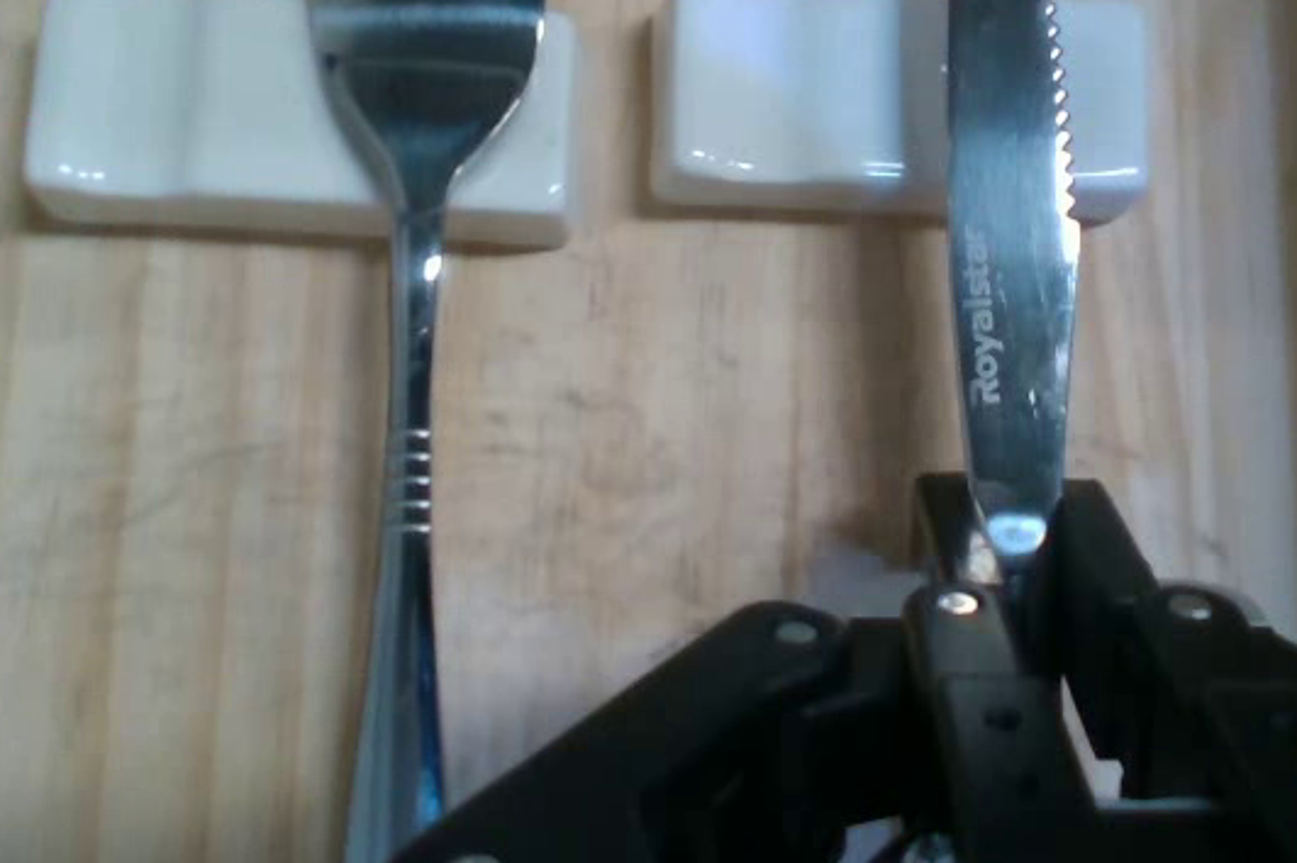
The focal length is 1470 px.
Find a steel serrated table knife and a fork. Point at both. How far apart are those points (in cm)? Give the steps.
Steel serrated table knife: pixel (1012, 186), depth ≈ 18.3 cm
Fork: pixel (427, 35), depth ≈ 20.8 cm
Difference in the image plane ≈ 8.1 cm
Depth difference = 20.8 - 18.3 = 2.5 cm
Distance = √(difference in the image plane² + depth difference²) = √(8.1² + 2.5²) = 8.5 cm
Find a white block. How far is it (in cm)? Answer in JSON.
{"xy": [176, 115], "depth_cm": 20.9}
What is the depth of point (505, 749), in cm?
21.3
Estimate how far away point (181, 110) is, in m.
0.209
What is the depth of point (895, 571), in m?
0.225
